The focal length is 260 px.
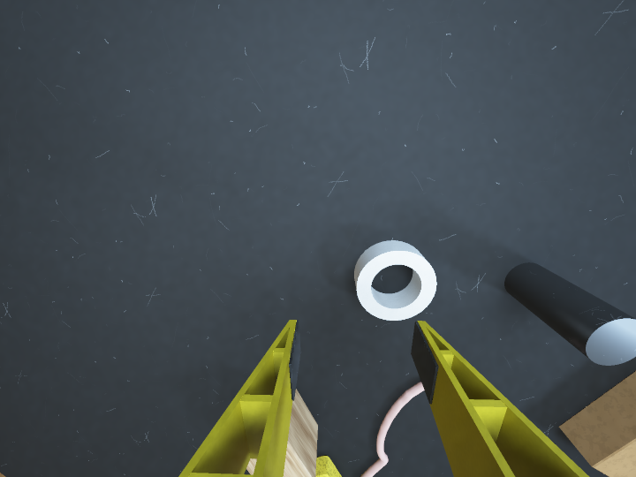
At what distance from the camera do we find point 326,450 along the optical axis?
0.817 ft

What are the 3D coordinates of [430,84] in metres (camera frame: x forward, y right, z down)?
(0.149, 0.063, -0.087)

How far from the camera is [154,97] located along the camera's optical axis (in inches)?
6.21

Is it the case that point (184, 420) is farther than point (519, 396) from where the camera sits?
Yes

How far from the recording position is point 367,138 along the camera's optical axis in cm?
16.0

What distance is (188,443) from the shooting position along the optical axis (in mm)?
254

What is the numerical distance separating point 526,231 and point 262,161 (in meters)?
0.18

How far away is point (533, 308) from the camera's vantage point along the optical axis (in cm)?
16.1

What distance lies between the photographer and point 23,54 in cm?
15.3

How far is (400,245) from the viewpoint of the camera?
171 mm

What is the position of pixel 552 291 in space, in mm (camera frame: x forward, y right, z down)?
(151, 134, 30)

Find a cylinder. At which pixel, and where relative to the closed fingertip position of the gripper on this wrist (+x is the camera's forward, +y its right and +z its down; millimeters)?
[574,314], offset (26, 115, -2)

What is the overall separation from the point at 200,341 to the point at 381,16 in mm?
250

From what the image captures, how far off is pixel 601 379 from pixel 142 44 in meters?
0.40

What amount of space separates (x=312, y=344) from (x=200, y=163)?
15.6 cm

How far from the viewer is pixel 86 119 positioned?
0.536 ft

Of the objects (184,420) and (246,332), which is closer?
(246,332)

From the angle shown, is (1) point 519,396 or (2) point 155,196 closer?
(2) point 155,196
